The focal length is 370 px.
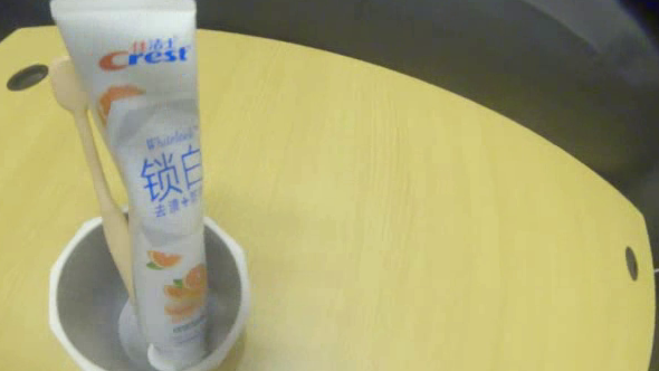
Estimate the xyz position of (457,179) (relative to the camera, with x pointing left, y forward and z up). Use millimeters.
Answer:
(-162, 429, 16)

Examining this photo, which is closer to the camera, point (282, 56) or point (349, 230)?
point (349, 230)

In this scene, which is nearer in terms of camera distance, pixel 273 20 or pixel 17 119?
pixel 17 119

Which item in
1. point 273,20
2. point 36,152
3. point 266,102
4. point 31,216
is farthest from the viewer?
point 273,20

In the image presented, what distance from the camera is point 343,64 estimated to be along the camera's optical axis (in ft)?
1.70

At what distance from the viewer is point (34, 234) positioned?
23.9cm

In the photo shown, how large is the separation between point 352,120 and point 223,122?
155 millimetres

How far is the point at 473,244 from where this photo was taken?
1.225ft

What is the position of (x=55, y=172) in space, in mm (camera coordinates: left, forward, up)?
(268, 285, 27)

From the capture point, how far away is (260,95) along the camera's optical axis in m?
0.43

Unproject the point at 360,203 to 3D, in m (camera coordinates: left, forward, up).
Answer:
(-0.031, 0.360, -0.019)

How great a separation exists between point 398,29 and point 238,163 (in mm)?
314

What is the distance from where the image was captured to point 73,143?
31.3 cm

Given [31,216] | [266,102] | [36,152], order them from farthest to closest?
[266,102], [36,152], [31,216]

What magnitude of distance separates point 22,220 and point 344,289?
30.9 cm

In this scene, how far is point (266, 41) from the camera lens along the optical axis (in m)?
0.51

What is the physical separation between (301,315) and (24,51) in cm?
62.0

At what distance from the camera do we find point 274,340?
0.26 metres

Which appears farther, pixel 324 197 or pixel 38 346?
pixel 324 197

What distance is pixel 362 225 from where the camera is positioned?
13.58 inches

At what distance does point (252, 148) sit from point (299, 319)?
200mm

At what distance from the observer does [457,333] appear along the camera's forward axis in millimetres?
304

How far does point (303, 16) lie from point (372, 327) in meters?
0.44
